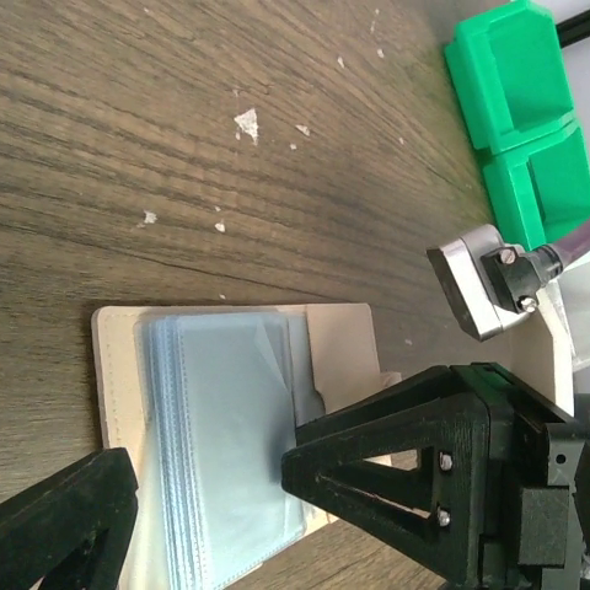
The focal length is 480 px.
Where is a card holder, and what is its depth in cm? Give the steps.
Pixel: (223, 381)
Edge pixels: (224, 313), (254, 567)
Size in pixels = √((254 − 224)² + (567 − 313)²) = 256 px
Physical size ≈ 9.6 cm
Depth = focal length × physical size ÷ size in pixels = 480 × 9.6 ÷ 256 = 18.0 cm
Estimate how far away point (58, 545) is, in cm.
7.1
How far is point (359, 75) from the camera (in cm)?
32.4
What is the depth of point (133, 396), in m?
0.158
